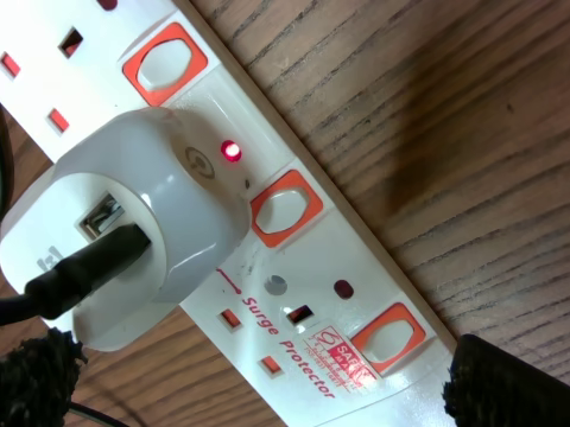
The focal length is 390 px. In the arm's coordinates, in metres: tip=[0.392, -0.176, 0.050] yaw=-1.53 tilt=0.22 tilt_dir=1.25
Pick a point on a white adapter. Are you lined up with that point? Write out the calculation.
White adapter: pixel (119, 183)
Spot straight below the gripper: (288, 287)
Error right in the picture ≈ -0.034 m
Error up in the picture ≈ 0.041 m
Picture right, in the arm's axes = (cos(yaw), sin(yaw)) = (cos(-1.53), sin(-1.53)) = (0.041, -0.999)
Picture up, in the arm's axes = (-sin(yaw), cos(yaw)) = (0.999, 0.041)
Move = error right * picture right + error up * picture up = -0.034 * (0.041, -0.999) + 0.041 * (0.999, 0.041) = (0.040, 0.036) m
New position = tip + move = (0.392, -0.176) + (0.040, 0.036) = (0.432, -0.140) m
Length of the move = sqrt(0.040^2 + 0.036^2) = 0.054 m
Lined up (within 0.02 m)? 0.054 >= 0.02, so no
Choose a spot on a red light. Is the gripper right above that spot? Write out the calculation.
Red light: pixel (229, 148)
Spot straight below the gripper: (288, 287)
Error right in the picture ≈ -0.019 m
Error up in the picture ≈ 0.044 m
Picture right, in the arm's axes = (cos(yaw), sin(yaw)) = (cos(-1.53), sin(-1.53)) = (0.041, -0.999)
Picture up, in the arm's axes = (-sin(yaw), cos(yaw)) = (0.999, 0.041)
Move = error right * picture right + error up * picture up = -0.019 * (0.041, -0.999) + 0.044 * (0.999, 0.041) = (0.043, 0.021) m
New position = tip + move = (0.392, -0.176) + (0.043, 0.021) = (0.435, -0.155) m
Length of the move = sqrt(0.043^2 + 0.021^2) = 0.048 m
Lined up (within 0.02 m)? 0.048 >= 0.02, so no
